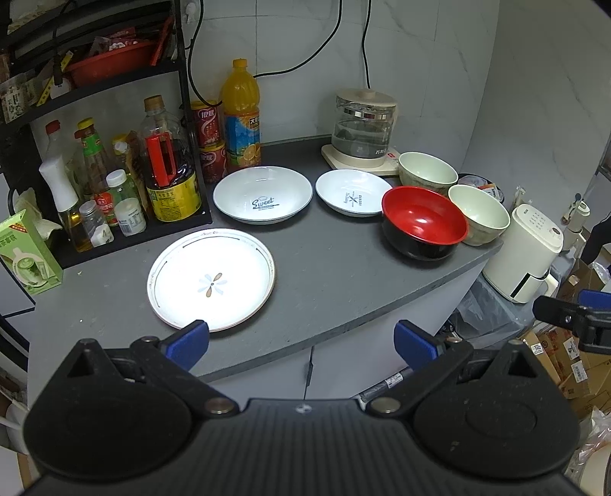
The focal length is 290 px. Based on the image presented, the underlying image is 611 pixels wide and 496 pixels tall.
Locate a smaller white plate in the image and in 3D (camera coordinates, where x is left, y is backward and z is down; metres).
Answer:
(353, 192), at (-0.113, -0.621, -0.138)

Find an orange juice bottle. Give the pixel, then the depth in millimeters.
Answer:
(241, 114), 534 millimeters

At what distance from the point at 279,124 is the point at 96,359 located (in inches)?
28.10

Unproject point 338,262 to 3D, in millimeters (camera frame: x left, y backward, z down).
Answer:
(-61, -479, 13)

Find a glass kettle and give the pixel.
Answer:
(363,129)

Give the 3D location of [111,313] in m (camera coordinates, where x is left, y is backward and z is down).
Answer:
(0.310, -0.379, 0.095)

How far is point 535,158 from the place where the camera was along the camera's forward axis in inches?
30.60

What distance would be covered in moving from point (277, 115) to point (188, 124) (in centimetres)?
30.5

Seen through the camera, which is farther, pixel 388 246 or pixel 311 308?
pixel 388 246

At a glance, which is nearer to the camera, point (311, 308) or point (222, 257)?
point (311, 308)

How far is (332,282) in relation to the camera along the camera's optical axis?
44.7cm

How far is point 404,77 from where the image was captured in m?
0.715

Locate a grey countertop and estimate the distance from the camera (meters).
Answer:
(328, 275), 0.457 meters

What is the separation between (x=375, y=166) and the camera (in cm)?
67.0

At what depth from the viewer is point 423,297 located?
1.593 feet

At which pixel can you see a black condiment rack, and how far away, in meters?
(136, 232), 0.485 meters

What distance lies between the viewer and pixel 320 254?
1.612ft

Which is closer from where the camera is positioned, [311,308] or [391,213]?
[311,308]

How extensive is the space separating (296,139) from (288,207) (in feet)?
0.884

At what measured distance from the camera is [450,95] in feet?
2.730

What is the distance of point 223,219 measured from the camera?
548 millimetres

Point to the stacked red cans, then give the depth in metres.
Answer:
(208, 139), 0.561 metres

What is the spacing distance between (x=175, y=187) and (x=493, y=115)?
3.944 feet
